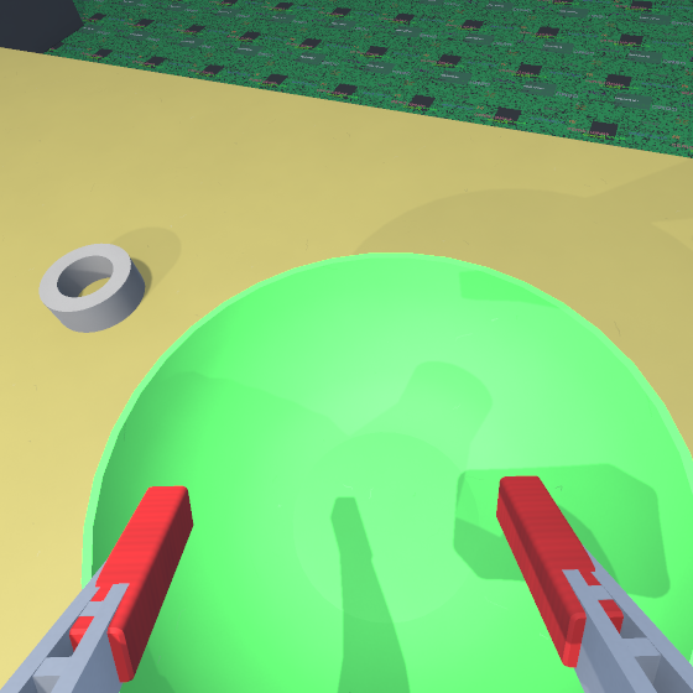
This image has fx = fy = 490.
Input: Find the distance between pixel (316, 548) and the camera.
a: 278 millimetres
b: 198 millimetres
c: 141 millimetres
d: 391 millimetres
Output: b
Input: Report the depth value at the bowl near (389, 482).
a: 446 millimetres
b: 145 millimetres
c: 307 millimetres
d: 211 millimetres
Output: d
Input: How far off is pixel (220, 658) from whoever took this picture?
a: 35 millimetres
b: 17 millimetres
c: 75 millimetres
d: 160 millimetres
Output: d
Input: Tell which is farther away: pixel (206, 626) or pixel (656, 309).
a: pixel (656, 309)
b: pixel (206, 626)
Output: a
